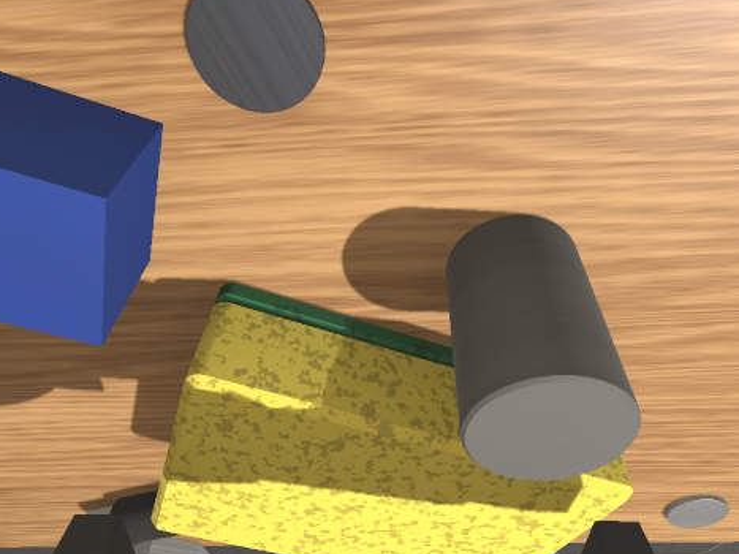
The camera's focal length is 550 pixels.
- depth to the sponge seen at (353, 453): 12.5 cm.
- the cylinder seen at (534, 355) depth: 8.9 cm.
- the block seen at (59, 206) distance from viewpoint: 9.1 cm.
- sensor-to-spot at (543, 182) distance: 11.5 cm.
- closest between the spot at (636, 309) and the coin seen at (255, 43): The coin seen at (255, 43).
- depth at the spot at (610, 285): 13.1 cm.
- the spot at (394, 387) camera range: 12.9 cm.
